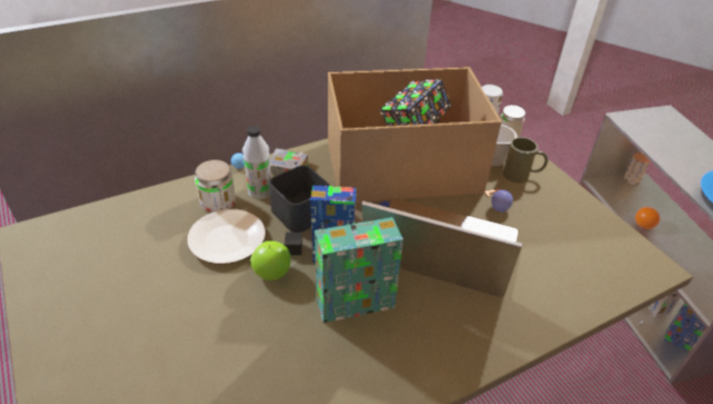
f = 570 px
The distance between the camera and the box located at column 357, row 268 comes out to 3.5 ft.
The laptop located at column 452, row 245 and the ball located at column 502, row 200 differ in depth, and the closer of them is the laptop.
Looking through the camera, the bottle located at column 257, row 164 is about 4.5 ft away.
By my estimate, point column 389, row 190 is 4.7 ft from the camera.
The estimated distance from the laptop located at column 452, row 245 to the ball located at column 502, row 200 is 1.0 ft.
